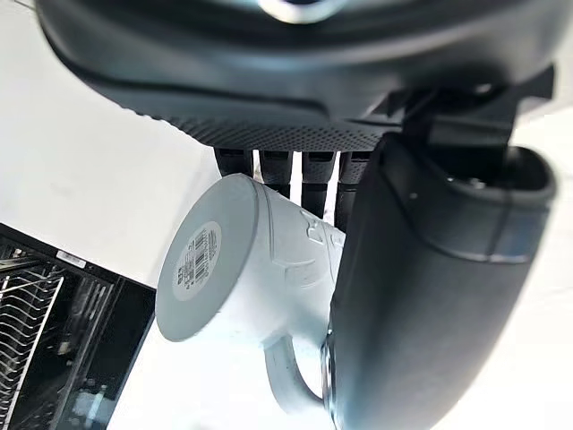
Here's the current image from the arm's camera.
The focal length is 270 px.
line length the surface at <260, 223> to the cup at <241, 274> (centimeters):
1.8
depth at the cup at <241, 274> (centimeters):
8.2
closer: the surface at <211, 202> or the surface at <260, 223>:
surface at <260, 223>
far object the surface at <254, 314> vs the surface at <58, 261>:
surface at <58, 261>
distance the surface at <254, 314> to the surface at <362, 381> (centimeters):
3.8
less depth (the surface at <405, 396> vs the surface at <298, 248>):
surface at <405, 396>
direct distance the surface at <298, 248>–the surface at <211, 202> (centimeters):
4.5
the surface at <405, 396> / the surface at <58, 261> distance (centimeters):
73.7
